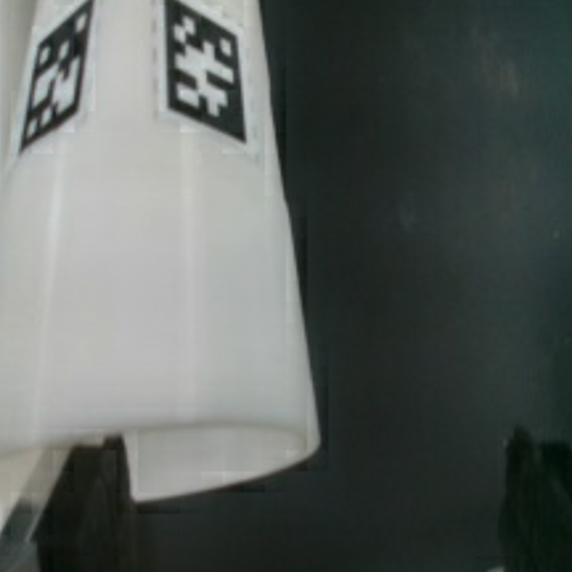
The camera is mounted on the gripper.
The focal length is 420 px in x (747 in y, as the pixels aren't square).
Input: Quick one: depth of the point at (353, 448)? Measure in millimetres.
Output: 154 mm
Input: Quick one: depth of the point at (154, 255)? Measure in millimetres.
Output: 83 mm
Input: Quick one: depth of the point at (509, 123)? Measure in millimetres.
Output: 174 mm
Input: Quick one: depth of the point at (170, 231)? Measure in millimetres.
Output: 85 mm
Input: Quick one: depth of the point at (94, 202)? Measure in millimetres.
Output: 84 mm
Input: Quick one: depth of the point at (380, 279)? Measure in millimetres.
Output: 163 mm
